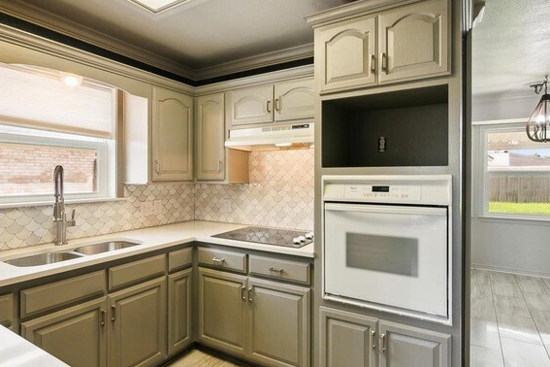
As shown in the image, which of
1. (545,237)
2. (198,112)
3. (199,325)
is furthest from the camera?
(545,237)

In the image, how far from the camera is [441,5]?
161cm

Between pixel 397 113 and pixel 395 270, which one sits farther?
pixel 397 113

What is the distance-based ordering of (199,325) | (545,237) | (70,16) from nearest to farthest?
(70,16)
(199,325)
(545,237)

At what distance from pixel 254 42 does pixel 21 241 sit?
2.15m

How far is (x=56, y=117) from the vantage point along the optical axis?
92.9 inches

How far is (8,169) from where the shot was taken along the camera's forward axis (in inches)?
85.9

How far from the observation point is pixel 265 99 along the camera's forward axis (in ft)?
8.61

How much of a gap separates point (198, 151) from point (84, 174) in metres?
0.92

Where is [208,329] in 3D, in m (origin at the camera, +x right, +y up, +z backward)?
(-0.50, -1.10, -2.53)

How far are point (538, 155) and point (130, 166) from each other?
5206mm

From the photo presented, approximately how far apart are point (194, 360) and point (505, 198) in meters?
4.71

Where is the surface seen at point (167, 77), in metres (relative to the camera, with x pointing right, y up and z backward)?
(-0.97, 0.96, -2.98)

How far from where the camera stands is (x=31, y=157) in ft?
7.54

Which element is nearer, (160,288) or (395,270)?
(395,270)

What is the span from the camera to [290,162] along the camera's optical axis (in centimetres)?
286

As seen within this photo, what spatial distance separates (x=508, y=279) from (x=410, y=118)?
144 inches

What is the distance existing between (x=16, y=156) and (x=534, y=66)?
4.69m

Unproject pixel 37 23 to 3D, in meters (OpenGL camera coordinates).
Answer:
(-1.53, 1.03, -2.12)

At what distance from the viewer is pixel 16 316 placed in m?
1.63

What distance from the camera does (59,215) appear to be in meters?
2.27

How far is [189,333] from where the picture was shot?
255 cm

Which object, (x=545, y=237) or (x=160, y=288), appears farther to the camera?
(x=545, y=237)
